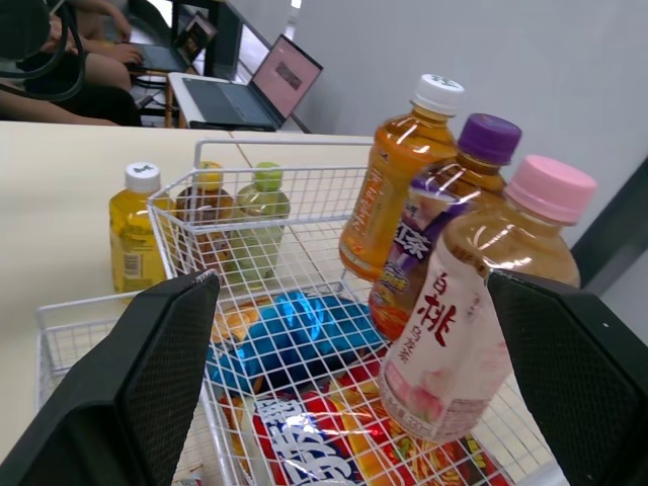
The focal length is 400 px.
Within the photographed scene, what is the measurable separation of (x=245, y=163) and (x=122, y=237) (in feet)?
1.176

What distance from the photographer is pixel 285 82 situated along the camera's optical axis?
116.0 cm

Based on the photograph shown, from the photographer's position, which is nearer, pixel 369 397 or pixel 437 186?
pixel 437 186

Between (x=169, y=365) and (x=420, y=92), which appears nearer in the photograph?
(x=169, y=365)

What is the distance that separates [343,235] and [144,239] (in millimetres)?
193

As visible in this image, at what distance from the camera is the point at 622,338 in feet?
0.215

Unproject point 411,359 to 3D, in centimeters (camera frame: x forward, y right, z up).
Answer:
(22.6, 4.9, -6.6)

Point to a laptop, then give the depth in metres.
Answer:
(257, 85), 1.247 metres

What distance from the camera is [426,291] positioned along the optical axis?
211mm

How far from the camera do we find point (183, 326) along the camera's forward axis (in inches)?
3.02

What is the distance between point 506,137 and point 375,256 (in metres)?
0.137

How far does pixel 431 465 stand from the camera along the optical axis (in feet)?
0.907

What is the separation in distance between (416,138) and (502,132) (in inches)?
2.67

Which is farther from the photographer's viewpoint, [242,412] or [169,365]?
[242,412]

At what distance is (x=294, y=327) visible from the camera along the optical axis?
34.4cm

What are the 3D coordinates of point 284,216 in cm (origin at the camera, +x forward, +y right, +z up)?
(44.9, -4.7, 3.3)

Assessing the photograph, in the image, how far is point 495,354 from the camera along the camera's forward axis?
7.72 inches

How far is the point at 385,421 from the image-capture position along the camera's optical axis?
288 millimetres
